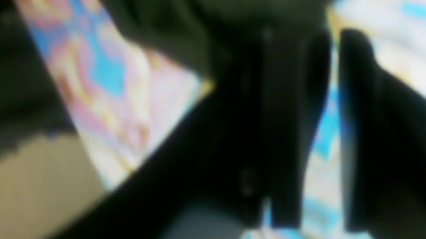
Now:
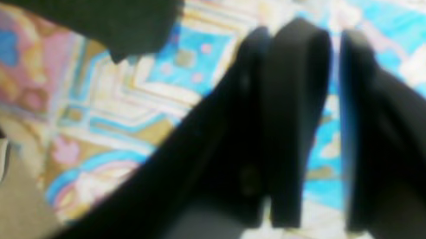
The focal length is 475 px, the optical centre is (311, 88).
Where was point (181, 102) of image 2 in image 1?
hidden
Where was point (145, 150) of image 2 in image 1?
hidden
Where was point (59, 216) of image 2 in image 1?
out of view
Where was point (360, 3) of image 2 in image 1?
out of view
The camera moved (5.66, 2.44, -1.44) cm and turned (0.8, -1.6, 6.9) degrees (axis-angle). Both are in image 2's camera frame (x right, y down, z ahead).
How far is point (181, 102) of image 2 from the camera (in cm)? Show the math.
Same point in image 1: hidden, so can't triangulate
Depth ≈ 19.8 cm
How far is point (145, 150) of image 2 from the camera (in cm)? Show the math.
Same point in image 1: hidden, so can't triangulate
Depth ≈ 20.2 cm
